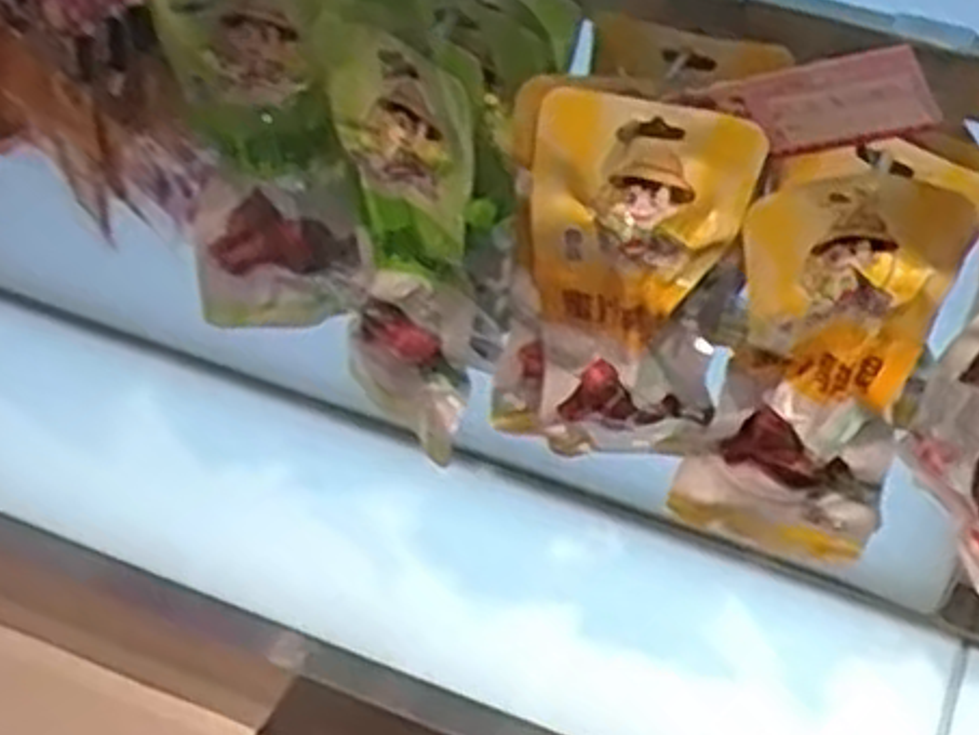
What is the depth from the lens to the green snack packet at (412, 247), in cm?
58.0
